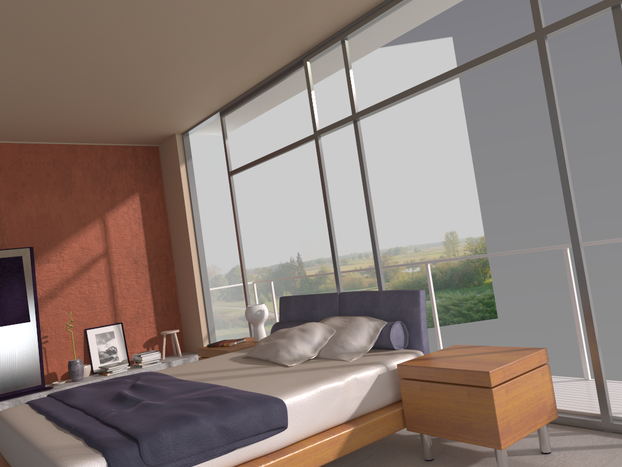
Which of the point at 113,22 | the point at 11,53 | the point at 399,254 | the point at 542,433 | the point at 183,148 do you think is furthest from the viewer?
the point at 399,254

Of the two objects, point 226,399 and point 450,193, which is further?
point 450,193

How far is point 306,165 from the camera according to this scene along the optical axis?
2409 cm

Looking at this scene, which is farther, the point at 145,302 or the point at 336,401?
the point at 145,302

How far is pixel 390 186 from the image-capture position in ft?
78.6

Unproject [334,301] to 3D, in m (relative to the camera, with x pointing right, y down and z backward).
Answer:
(0.19, 0.54, -4.31)

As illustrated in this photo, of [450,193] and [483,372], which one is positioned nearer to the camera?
[483,372]

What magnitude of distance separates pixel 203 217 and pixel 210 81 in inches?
753

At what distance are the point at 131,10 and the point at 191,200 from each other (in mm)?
3491

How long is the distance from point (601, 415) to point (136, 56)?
4313mm

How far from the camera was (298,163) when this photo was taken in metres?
24.1

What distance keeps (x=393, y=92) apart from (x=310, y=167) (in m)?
5.04

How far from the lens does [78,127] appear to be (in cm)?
623

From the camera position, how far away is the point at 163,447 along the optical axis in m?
2.33

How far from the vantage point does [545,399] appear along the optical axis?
2.94 m

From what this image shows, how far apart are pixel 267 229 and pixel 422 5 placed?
19.9 meters

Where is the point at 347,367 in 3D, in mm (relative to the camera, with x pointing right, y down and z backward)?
(221, 807, -3246)

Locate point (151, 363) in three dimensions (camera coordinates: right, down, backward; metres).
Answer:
(-1.94, 1.58, -6.56)

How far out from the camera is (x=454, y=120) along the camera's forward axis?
24.0 metres

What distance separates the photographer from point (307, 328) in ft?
12.7

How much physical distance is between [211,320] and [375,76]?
768 inches

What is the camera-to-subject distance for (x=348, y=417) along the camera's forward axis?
3.01m

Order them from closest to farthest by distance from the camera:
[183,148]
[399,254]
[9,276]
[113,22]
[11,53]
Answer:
[113,22] < [11,53] < [9,276] < [183,148] < [399,254]
